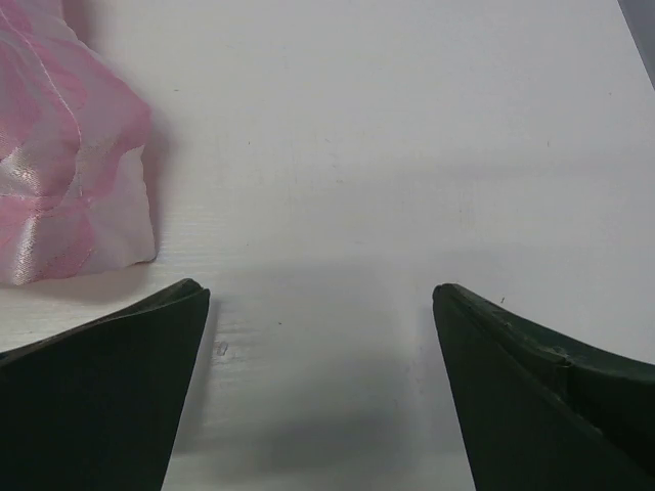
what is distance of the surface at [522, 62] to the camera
24.8 cm
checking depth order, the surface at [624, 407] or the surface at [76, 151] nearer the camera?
the surface at [624, 407]
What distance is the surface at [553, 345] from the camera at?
8.6 cm
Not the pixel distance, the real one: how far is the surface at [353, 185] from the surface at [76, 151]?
11.5 cm
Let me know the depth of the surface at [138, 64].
19.7 cm
